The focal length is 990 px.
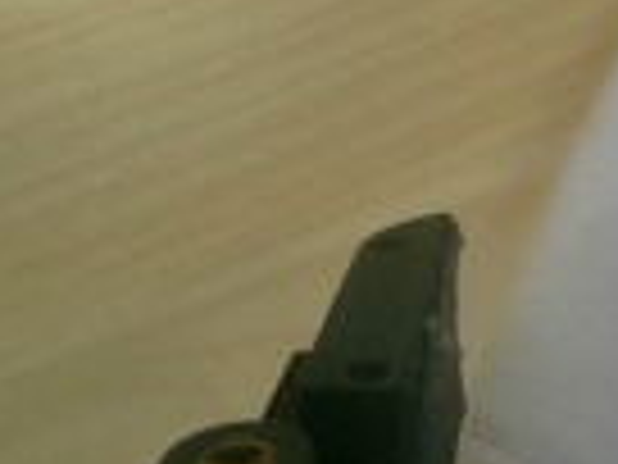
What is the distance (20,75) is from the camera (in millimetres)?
172

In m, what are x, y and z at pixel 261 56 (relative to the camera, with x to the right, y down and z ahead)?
(-0.007, -0.031, 0.178)

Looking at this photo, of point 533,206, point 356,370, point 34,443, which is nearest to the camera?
point 356,370

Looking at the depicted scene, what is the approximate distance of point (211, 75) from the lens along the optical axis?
17.5cm

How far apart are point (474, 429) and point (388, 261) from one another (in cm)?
4.4

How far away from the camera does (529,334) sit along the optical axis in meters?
0.141

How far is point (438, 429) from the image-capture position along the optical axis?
0.083m

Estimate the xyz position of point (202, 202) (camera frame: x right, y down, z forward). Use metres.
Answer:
(-0.016, -0.005, 0.160)

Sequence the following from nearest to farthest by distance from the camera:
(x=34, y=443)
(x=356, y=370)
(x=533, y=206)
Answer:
(x=356, y=370) < (x=34, y=443) < (x=533, y=206)

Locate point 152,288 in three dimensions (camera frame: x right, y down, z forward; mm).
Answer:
(-22, 8, 152)

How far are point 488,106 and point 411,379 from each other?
10.9 cm

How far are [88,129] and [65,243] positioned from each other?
0.070ft

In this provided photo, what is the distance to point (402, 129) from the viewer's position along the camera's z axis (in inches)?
6.72

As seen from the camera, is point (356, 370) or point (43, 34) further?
point (43, 34)

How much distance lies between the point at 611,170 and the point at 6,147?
0.097 m

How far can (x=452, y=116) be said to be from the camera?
0.173 metres

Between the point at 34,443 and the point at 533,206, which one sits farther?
the point at 533,206

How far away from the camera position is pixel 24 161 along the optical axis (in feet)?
0.534

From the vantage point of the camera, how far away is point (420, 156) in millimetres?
167

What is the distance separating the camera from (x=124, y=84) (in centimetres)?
17.3

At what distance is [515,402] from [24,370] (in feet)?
0.220

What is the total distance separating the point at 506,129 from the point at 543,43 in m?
0.024

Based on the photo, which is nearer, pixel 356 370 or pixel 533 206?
pixel 356 370
